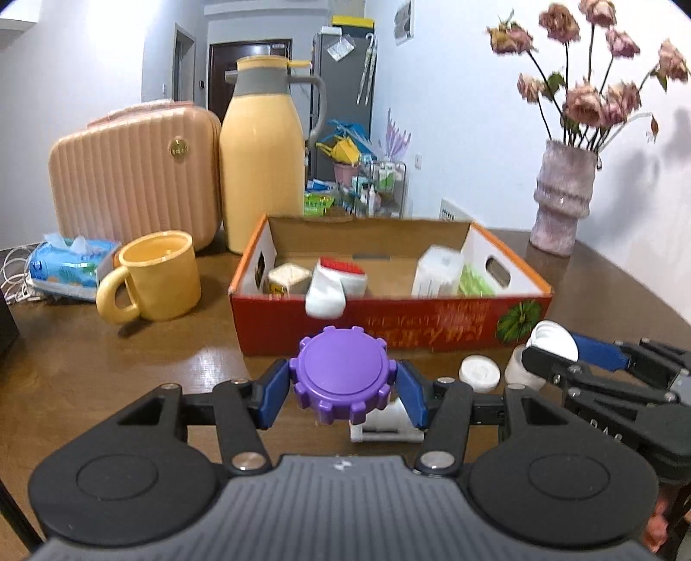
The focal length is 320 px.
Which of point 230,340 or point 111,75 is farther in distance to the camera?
point 111,75

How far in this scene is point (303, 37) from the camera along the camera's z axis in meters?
3.461

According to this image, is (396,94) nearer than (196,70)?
Yes

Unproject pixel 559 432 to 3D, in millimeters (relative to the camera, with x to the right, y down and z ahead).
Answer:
(53, 36, 61)

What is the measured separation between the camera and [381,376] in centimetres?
13.9

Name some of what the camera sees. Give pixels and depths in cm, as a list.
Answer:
- red cardboard box (431, 321): 29.4 cm
- counter (129, 388): 24.6 cm
- purple cap (343, 379): 13.9 cm

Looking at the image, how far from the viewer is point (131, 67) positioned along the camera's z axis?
1698 mm

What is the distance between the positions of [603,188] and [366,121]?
255.5cm

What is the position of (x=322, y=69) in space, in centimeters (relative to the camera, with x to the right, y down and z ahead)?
(-19.5, -198.0, 244.2)

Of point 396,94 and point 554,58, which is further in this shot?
point 396,94

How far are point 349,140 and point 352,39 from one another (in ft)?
3.501

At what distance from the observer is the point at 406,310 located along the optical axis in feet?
0.928

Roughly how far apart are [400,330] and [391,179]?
1.798 meters

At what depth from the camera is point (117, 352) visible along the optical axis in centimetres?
28.4

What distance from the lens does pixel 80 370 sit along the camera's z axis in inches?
9.88

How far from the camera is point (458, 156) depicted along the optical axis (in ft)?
4.526

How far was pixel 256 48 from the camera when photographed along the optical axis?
11.336 ft

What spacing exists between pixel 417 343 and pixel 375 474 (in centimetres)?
26.1
